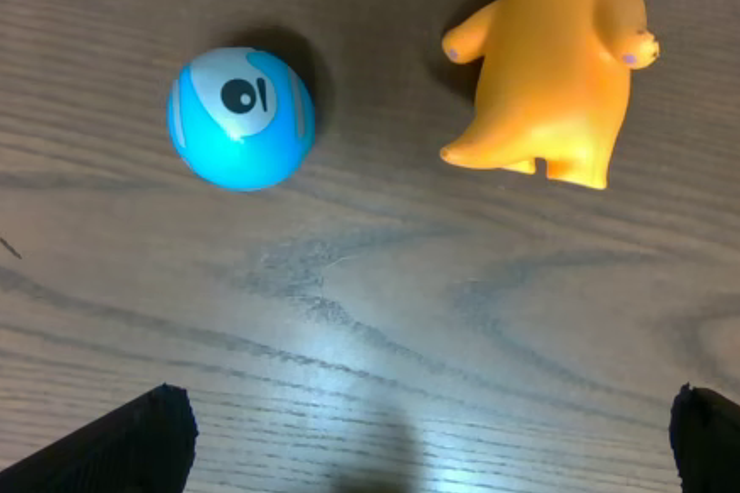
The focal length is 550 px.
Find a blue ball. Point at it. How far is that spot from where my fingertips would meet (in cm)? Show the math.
Where the fingertips would meet: at (422, 417), depth ≈ 9.5 cm
Blue ball: at (241, 105), depth ≈ 20.5 cm
Ahead = object depth − fingertip depth = 20.5 − 9.5 = 11.0 cm
Right of the fingertips ≈ -6.9 cm
Down from the fingertips ≈ -7.7 cm
Straight-line distance = √(ahead² + right² + down²) = √(11.0² + (-6.9)² + (-7.7)²) = 15.1 cm
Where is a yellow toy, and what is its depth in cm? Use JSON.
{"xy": [561, 38], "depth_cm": 20.6}
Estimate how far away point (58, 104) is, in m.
0.257
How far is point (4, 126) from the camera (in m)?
0.256
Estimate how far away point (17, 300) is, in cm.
26.4
